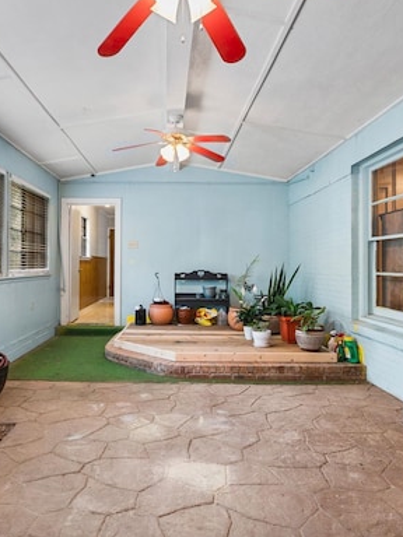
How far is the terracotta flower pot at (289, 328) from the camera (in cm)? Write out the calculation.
Opposite edges: (289, 316), (287, 344)
True size ≈ 33.2 cm
Size in pixels = √((289 − 287)² + (344 − 316)²) = 28 px
Focal length ≈ 370 px
Distance from the camera = focal length × true size ÷ size in pixels = 370 × 33.2 ÷ 28 = 438.7 cm
